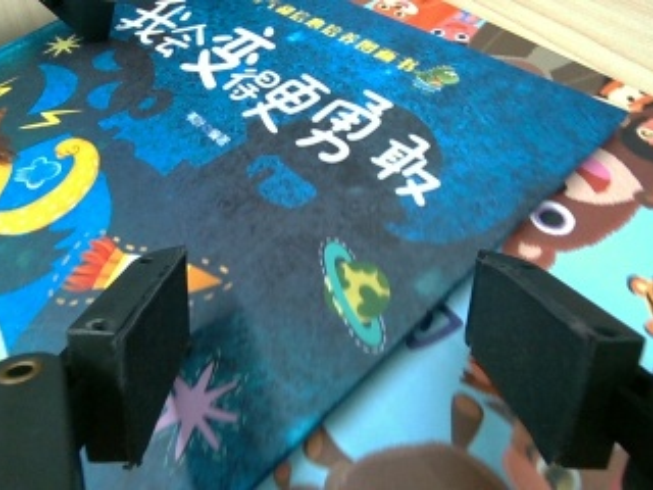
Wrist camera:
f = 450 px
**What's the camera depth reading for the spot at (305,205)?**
Roughly 11 centimeters

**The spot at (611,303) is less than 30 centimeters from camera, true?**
Yep

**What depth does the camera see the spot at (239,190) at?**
Roughly 12 centimeters

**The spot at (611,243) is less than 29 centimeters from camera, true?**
Yep

